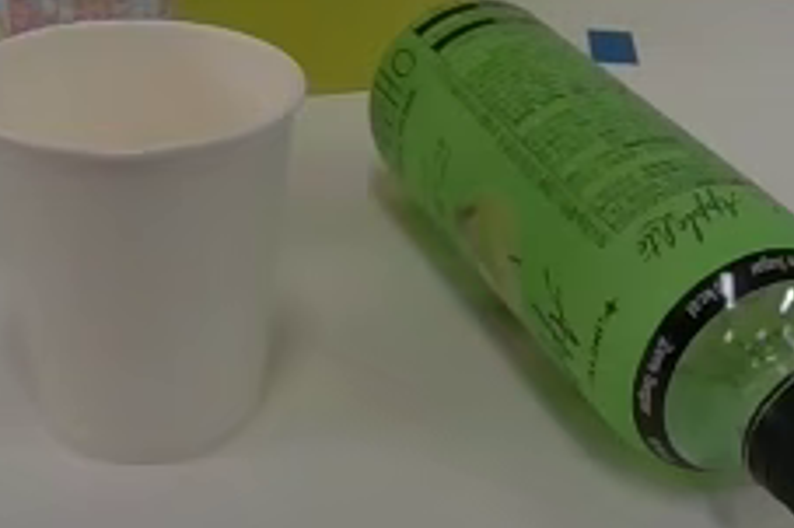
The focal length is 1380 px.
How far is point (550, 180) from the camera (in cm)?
32.3
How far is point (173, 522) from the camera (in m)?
0.294
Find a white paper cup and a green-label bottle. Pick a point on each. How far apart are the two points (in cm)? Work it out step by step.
White paper cup: pixel (138, 211), depth ≈ 26.6 cm
Green-label bottle: pixel (680, 302), depth ≈ 28.3 cm
Difference in the image plane ≈ 10.9 cm
Depth difference = 28.3 − 26.6 = 1.7 cm
Total distance = √(difference in the image plane² + depth difference²) = √(10.9² + 1.7²) = 11.0 cm
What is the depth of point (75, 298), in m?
0.280
